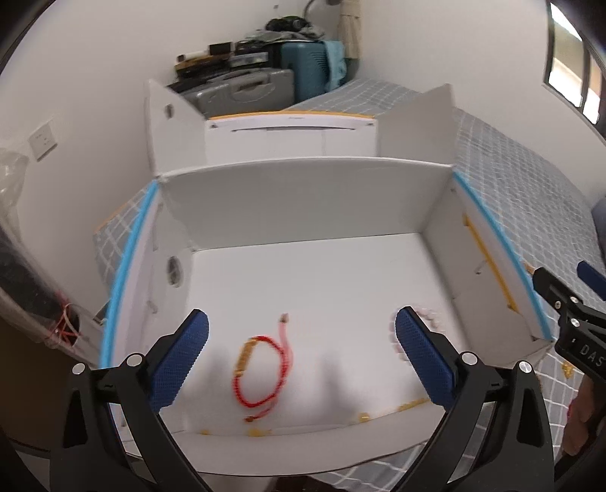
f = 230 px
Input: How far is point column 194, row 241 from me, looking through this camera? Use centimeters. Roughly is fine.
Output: 27 cm
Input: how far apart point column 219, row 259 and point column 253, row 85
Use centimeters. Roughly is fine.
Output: 64 cm
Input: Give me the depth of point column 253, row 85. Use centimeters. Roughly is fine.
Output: 61 cm
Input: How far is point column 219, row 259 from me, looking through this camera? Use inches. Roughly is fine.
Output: 11 in
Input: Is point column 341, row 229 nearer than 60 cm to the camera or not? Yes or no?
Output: yes
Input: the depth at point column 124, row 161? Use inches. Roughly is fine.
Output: 23 in
